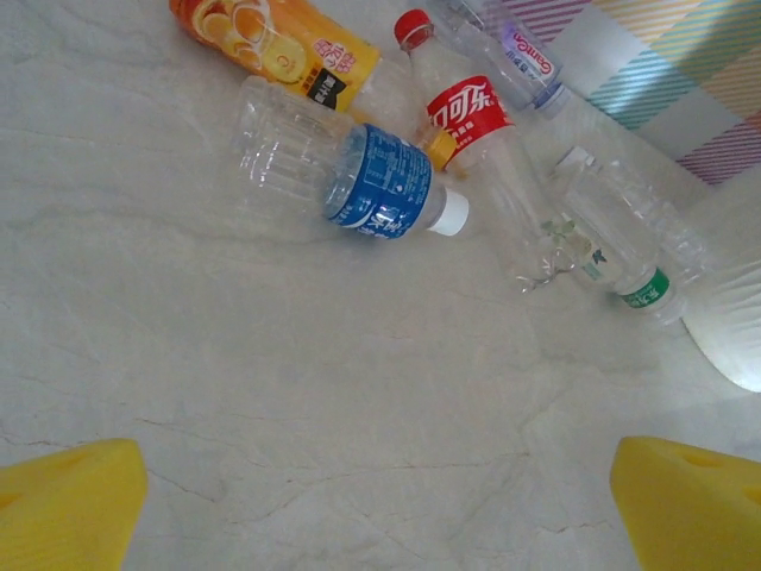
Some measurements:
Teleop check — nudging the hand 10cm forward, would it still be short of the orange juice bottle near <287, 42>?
yes
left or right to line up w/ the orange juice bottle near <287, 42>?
left
